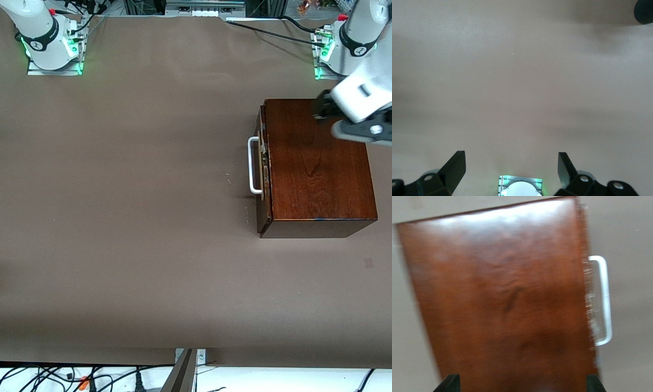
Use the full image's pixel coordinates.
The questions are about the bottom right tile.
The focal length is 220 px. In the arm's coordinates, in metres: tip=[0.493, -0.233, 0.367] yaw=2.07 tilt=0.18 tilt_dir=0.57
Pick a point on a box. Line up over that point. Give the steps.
Box: pixel (505, 307)
Where the gripper would land: (528, 311)
Gap right in the image ≈ -0.034 m
Gap up in the image ≈ 0.006 m
Image right, in the arm's axes = (cos(yaw), sin(yaw)) = (cos(2.07), sin(2.07)) = (-0.479, 0.878)
Image up, in the arm's axes = (-sin(yaw), cos(yaw)) = (-0.878, -0.479)
Move = gap right * image right + gap up * image up = -0.034 * (-0.479, 0.878) + 0.006 * (-0.878, -0.479) = (0.011, -0.033) m
Target = tip + move = (0.493, -0.233) + (0.011, -0.033) = (0.504, -0.266) m
Distance to move = sqrt(0.011^2 + (-0.033)^2) = 0.035 m
Lined up before the move (within 0.02 m)? 0.035 >= 0.02, so no
